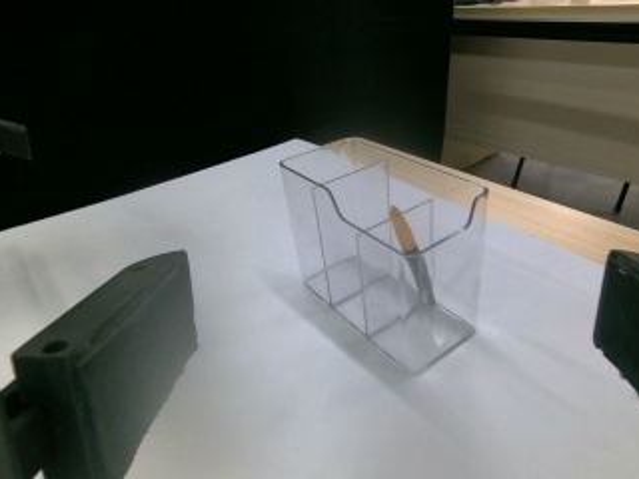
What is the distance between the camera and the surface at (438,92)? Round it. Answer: around 132 centimeters
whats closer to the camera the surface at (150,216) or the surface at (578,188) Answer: the surface at (150,216)
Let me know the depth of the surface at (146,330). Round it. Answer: around 7 centimeters
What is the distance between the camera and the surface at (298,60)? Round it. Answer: around 103 centimeters
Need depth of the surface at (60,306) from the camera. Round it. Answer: around 36 centimeters
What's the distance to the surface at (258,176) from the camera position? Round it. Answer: around 54 centimeters
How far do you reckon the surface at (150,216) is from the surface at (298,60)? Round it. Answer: around 70 centimeters
